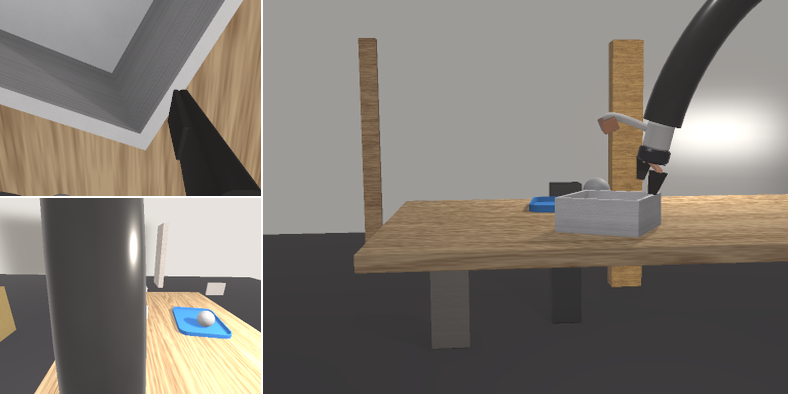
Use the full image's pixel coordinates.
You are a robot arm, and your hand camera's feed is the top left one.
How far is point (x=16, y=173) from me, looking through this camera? Approximately 22.9 cm.
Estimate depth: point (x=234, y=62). Approximately 22.8 cm.
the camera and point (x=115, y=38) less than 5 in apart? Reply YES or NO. NO.
